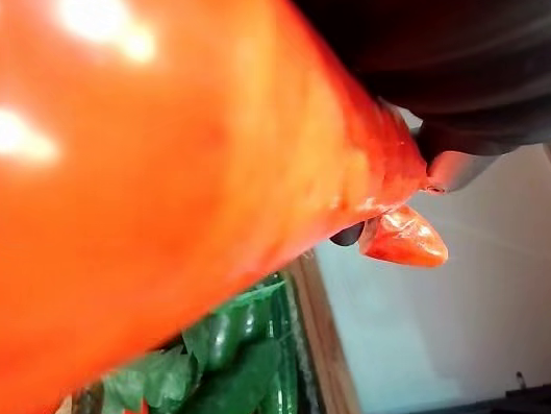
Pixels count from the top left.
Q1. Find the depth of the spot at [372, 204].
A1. Depth: 8.8 cm.

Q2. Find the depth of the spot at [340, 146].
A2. Depth: 6.3 cm.

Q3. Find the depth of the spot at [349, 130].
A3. Depth: 6.4 cm.

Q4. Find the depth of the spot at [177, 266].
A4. Depth: 4.3 cm.

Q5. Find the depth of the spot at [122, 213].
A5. Depth: 3.6 cm.

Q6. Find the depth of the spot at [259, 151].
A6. Depth: 4.5 cm.

